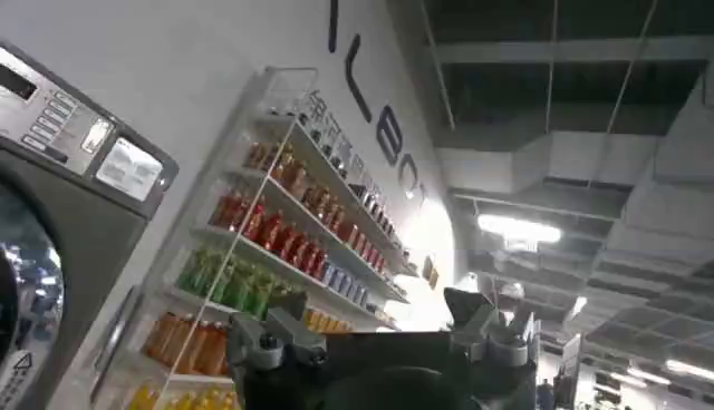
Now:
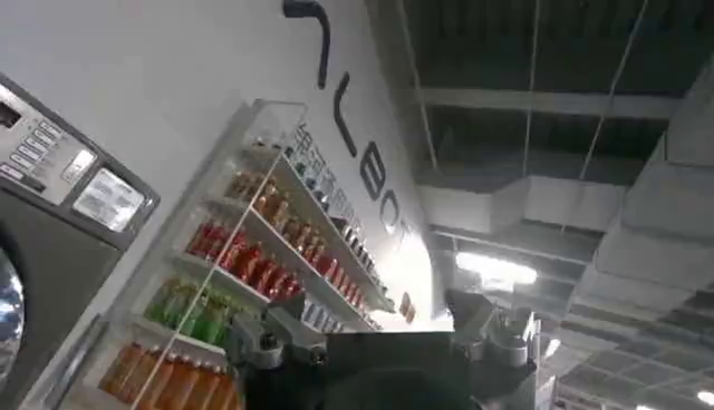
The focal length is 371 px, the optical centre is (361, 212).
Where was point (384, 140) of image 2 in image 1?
[399, 103]
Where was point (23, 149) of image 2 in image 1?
[43, 121]
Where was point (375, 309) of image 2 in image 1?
[398, 273]
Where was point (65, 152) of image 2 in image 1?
[82, 122]
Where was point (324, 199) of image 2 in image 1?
[341, 166]
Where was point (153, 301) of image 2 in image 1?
[183, 271]
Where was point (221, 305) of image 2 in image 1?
[246, 273]
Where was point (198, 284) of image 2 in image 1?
[223, 254]
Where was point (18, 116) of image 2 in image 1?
[33, 87]
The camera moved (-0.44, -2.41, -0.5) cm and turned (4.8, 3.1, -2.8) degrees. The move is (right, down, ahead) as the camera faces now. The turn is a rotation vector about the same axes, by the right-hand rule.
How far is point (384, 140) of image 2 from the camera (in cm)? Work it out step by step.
Match in image 1: (399, 103)
Lens distortion: small
With the camera's turn undone = (399, 103) rotated by (-4.8, -3.1, 2.8) degrees = (383, 138)
Shift in y = 138 − 140 = -2 px, too small to triangulate
Estimated depth ≈ 390.3 cm
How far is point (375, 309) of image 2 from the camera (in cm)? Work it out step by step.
Match in image 1: (398, 273)
Lens distortion: small
With the camera's turn undone = (398, 273) rotated by (-4.8, -3.1, 2.8) degrees = (374, 306)
Shift in y = 306 − 309 = -3 px, too small to triangulate
Estimated depth ≈ 422.6 cm
